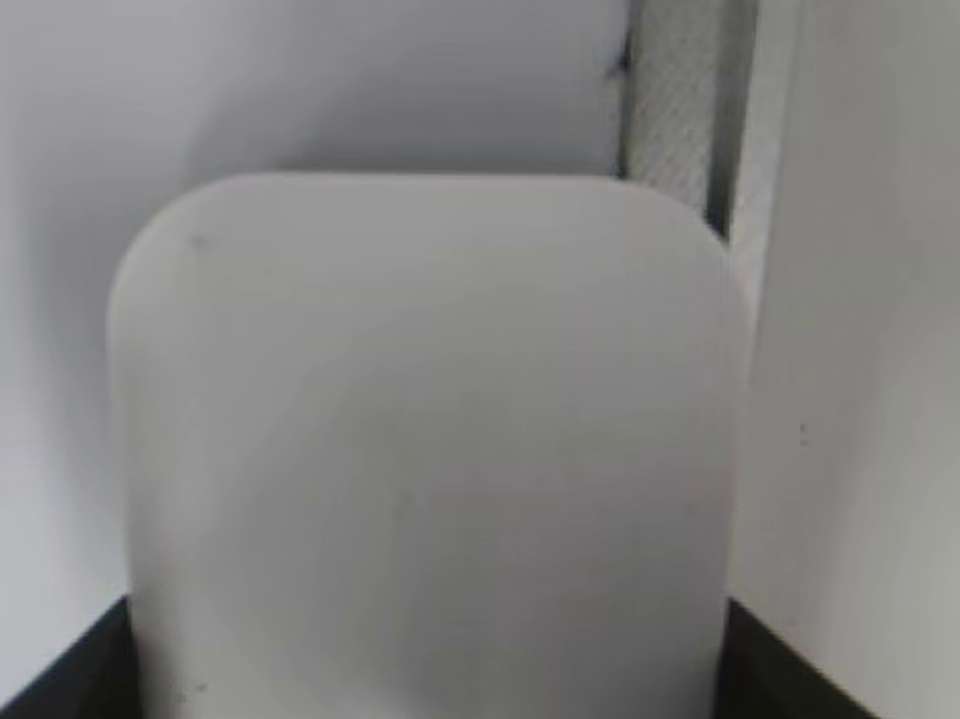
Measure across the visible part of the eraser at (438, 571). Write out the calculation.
True size: about 5.9 cm
Opposite edges: (134, 571), (724, 571)
Size in pixels = 724 - 134 = 590 px
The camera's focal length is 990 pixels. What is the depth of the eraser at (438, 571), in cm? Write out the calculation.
Distance = focal length * true size / size in pixels = 990 * 5.9 / 590 = 9.9 cm
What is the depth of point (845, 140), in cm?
12.2
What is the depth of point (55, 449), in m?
0.132
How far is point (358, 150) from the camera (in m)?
0.116
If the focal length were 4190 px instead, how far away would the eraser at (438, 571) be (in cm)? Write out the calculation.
Distance = focal length * true size / size in pixels = 4190 * 5.9 / 590 = 41.9 cm
